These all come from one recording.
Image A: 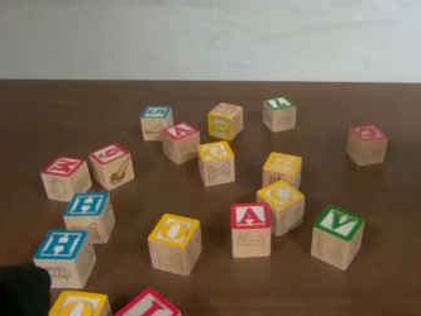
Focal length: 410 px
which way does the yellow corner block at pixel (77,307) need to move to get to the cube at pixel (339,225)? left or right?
right
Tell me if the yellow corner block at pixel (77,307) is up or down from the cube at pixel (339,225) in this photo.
down
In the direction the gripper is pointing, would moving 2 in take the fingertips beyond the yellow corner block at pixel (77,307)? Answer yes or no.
no
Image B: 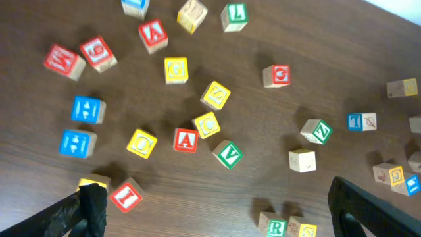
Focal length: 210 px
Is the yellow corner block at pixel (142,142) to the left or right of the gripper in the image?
left
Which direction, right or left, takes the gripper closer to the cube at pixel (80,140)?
left
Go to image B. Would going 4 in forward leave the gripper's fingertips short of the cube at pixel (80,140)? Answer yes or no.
yes
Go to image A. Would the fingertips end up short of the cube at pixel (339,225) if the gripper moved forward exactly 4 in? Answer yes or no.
yes
